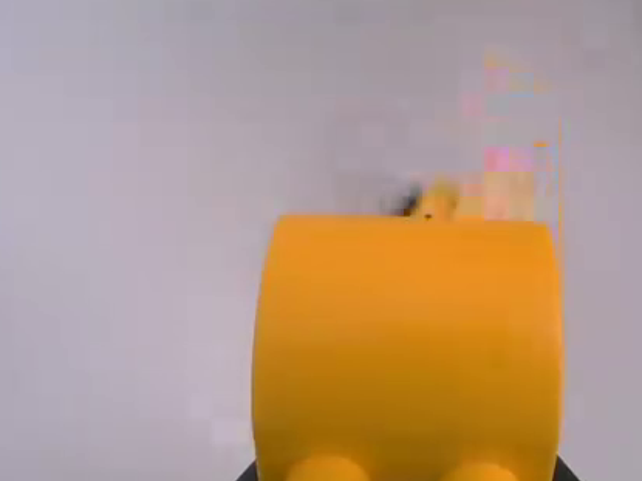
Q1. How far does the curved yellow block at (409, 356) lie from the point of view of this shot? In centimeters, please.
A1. ~6.5 cm

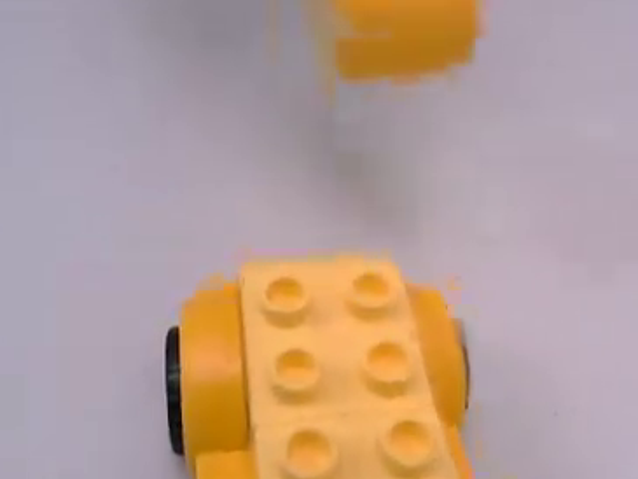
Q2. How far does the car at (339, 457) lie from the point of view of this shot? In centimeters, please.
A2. ~10.7 cm

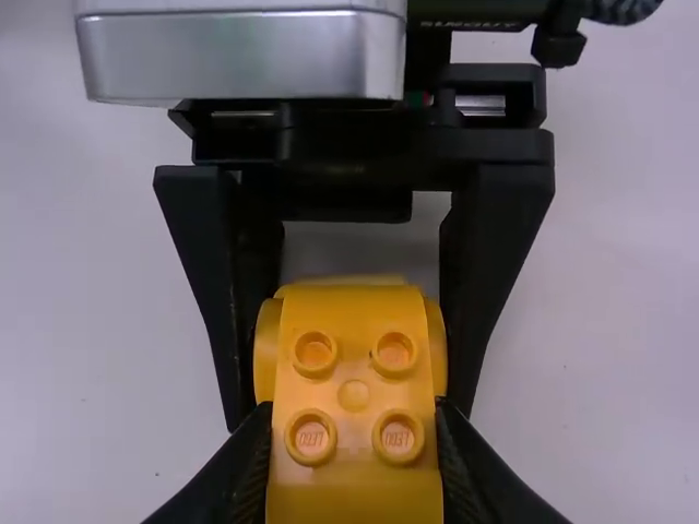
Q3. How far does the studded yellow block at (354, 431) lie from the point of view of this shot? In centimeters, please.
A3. ~8.1 cm

